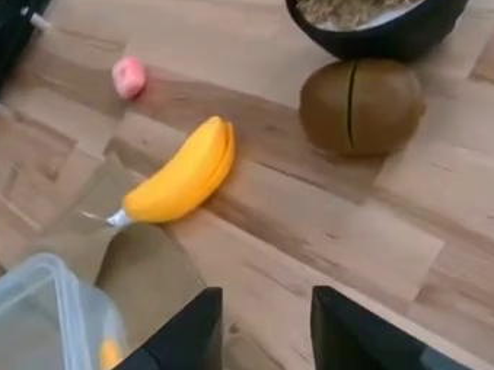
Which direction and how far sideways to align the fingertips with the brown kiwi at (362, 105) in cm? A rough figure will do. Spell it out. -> right: six centimetres
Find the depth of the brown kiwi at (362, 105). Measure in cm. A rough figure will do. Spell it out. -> twenty-four centimetres
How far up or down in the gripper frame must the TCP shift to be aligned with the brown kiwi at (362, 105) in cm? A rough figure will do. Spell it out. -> up: three centimetres
